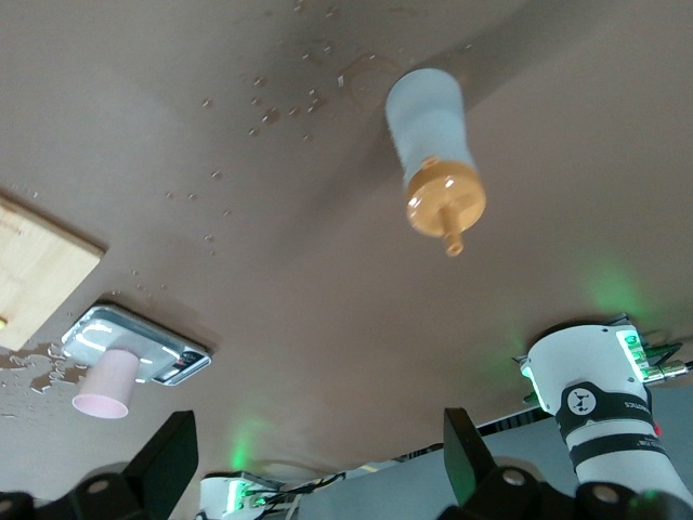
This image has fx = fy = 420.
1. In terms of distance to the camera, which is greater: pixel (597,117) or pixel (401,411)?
Probably pixel (401,411).
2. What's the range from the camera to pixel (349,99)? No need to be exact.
It's about 16 inches away.
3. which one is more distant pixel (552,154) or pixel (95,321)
It would be pixel (95,321).
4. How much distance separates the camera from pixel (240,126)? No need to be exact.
It's roughly 16 inches from the lens.
